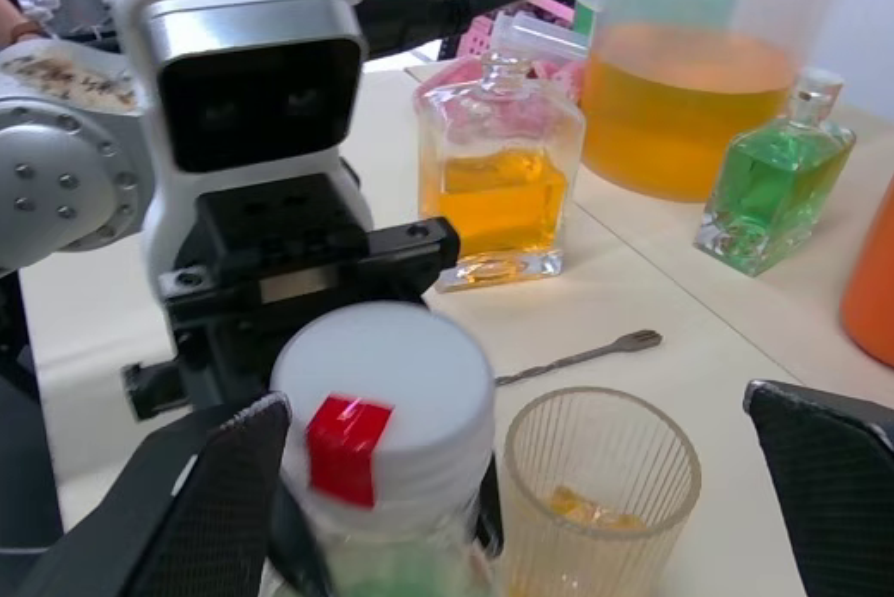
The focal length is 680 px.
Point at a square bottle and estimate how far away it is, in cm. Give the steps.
Location: (499, 184)
Opposite edges: (501, 57), (501, 281)
Apparent size = 281 - 57 = 224 px
True size ~ 13.9 cm
Distance = focal length * true size / apparent size = 680 * 13.9 / 224 = 42.2 cm
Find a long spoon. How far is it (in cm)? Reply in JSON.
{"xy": [581, 356], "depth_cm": 40.5}
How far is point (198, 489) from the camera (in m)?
0.069
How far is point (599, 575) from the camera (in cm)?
22.2
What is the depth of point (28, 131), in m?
0.209
